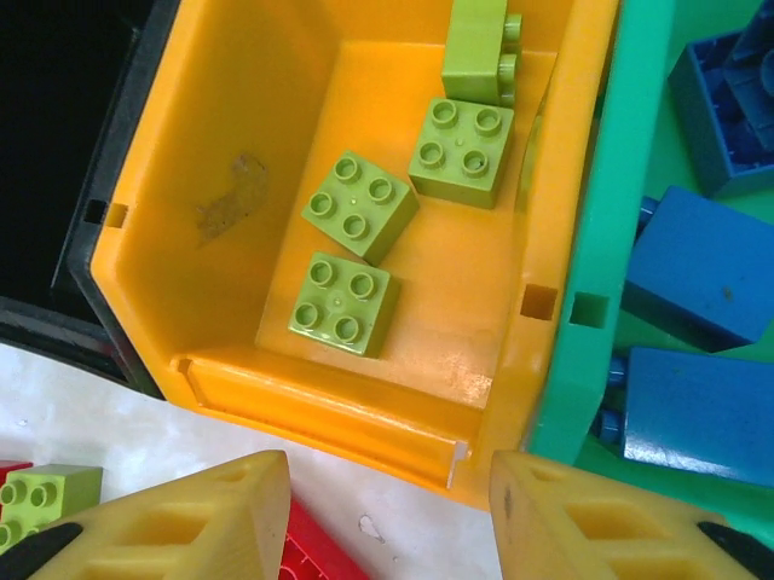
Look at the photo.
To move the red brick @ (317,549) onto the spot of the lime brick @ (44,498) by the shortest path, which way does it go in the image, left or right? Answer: Left.
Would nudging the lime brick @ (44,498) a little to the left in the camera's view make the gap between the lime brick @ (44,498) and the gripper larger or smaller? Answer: Larger.
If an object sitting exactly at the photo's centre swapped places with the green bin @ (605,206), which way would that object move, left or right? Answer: Right.
